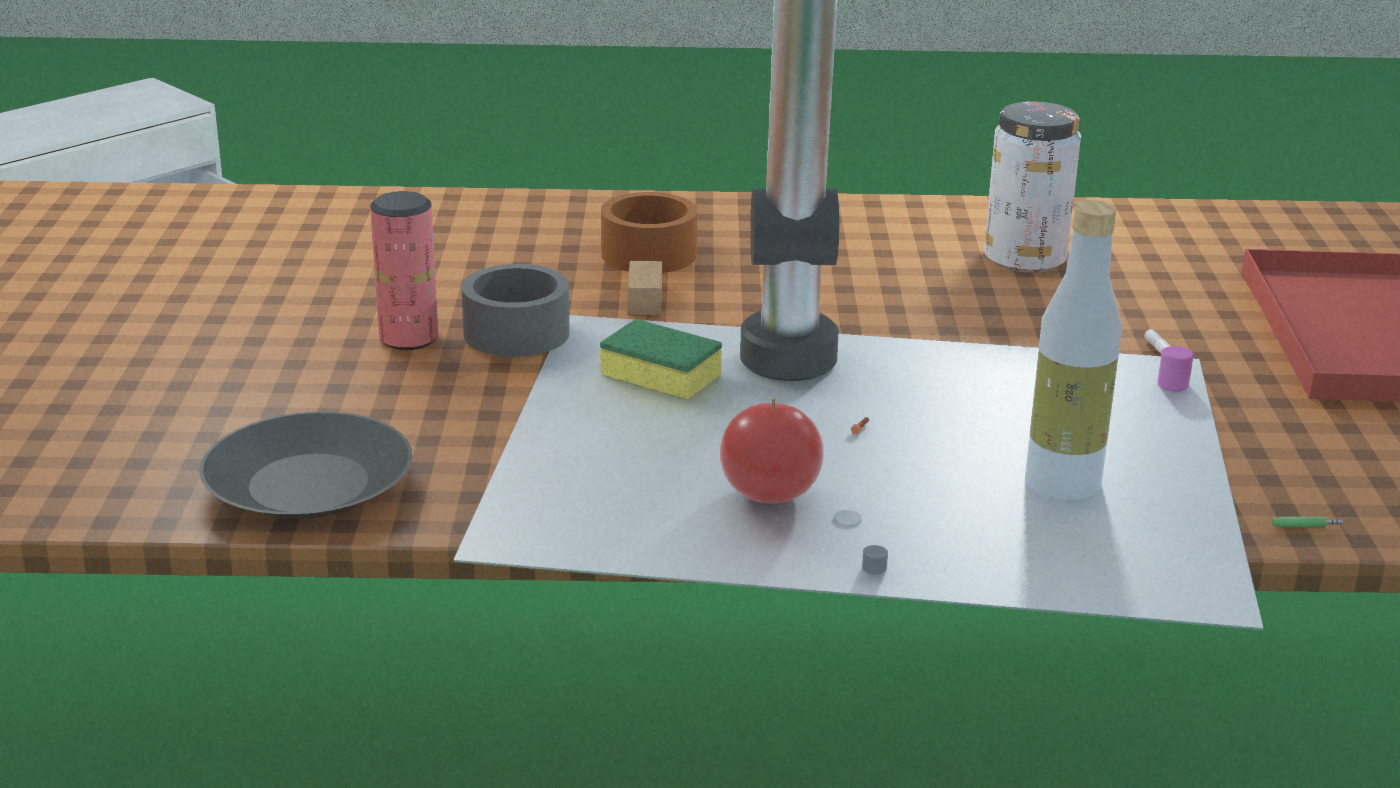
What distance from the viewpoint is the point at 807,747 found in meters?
2.231

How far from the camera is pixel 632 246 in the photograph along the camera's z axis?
1.835m

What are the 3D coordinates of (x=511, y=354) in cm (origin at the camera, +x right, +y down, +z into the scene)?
(-16.7, -3.5, 167.2)

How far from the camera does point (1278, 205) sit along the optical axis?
2034mm

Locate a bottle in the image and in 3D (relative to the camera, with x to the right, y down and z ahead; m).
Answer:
(1077,366), at (0.282, -0.021, 1.414)

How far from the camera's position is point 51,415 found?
5.139ft

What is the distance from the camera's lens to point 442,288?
1806 mm

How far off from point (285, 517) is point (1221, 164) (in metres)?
3.015

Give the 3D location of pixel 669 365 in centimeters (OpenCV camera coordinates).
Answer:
(-2.6, -2.4, 159.8)

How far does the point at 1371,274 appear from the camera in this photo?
186.4cm

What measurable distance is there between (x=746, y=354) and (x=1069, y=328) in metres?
0.338

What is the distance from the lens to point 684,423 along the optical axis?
1.568 metres

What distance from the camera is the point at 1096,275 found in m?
1.395

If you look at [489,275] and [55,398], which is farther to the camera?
[489,275]

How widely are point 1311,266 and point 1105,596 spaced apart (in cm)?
66.3

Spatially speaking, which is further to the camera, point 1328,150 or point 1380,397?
point 1328,150

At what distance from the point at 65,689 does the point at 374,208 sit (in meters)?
0.986

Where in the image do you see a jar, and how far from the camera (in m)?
(1032, 186), 1.815 m

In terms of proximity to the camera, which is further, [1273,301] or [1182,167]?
[1182,167]
